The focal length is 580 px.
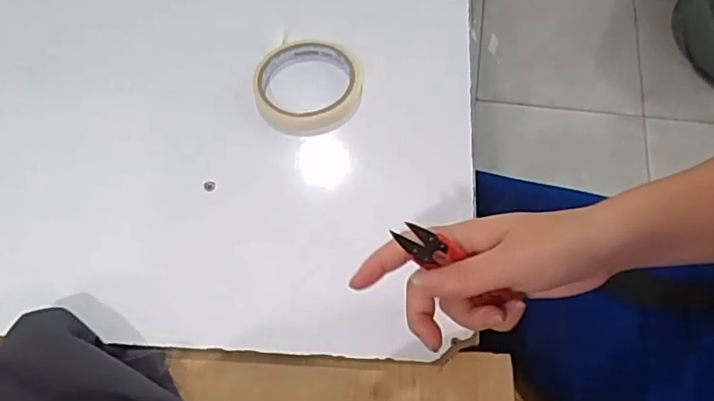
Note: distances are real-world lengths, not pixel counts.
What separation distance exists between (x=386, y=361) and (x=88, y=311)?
22.1 cm

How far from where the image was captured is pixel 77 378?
1.259 feet

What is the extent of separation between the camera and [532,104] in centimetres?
143.7

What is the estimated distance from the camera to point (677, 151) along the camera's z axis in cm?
139.5

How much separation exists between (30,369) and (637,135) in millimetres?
1382

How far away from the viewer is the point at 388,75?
1424 millimetres

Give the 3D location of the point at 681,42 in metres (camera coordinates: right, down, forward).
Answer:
(0.847, -0.412, 1.505)

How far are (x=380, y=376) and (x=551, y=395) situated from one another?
18.0 centimetres

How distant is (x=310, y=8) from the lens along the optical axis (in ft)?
4.293

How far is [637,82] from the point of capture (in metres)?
1.437

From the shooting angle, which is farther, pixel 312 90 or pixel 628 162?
pixel 628 162

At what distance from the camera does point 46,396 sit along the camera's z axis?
38.2cm

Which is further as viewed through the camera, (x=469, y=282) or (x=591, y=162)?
(x=591, y=162)

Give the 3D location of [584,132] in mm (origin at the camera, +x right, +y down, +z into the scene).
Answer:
(558, -166, 1415)

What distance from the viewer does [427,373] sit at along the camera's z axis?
40.6cm

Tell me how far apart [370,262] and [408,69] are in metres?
1.125

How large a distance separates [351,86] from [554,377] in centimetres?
30.1

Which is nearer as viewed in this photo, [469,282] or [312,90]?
[469,282]

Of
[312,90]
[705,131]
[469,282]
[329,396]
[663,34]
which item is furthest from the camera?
[663,34]

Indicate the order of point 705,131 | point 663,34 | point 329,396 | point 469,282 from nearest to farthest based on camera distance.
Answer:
point 469,282, point 329,396, point 705,131, point 663,34

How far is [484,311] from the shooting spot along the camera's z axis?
0.350m

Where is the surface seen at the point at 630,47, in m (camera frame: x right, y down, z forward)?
(0.716, -0.400, 1.509)

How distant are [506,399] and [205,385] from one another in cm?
21.2
